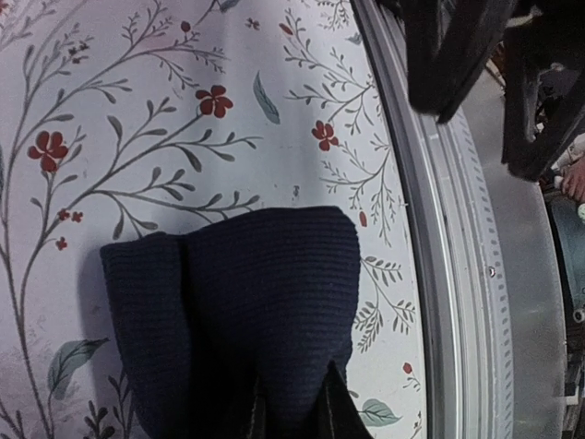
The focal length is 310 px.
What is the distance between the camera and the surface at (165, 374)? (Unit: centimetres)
Roughly 7.5 cm.
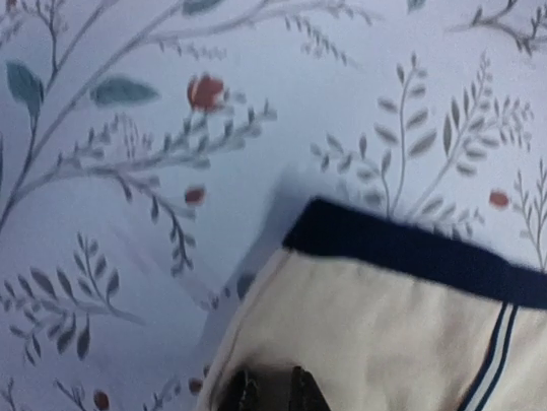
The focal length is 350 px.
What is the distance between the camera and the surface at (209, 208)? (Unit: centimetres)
Roughly 9.7 cm.
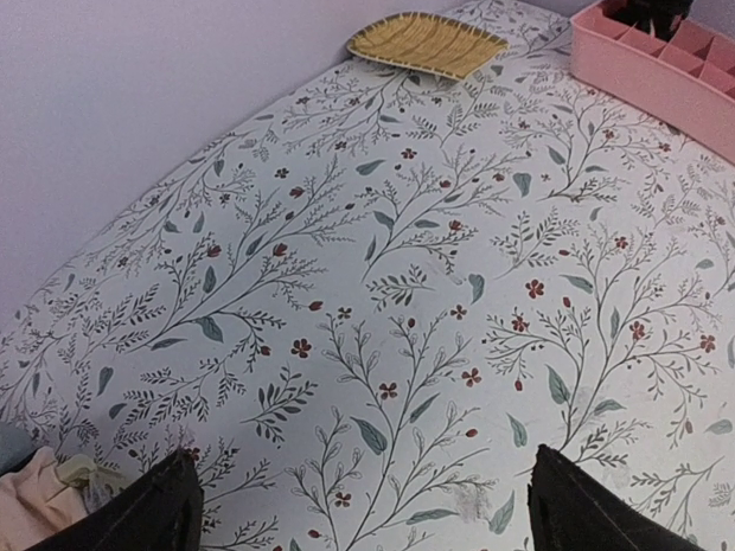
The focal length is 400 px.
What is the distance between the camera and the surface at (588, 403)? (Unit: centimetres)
Roughly 25.8 cm.
